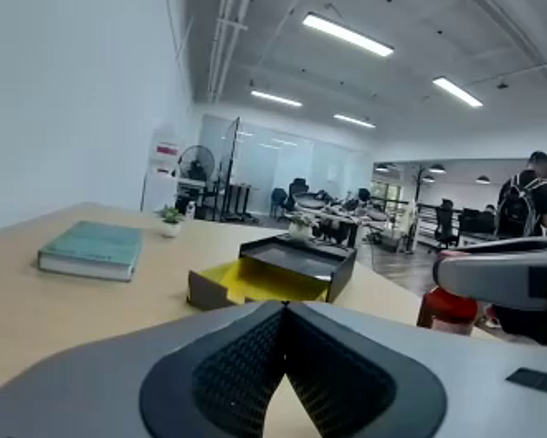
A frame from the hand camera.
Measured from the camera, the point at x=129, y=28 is 0.98m away.
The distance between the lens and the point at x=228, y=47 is 3.14m.
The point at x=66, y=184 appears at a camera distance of 0.81m.
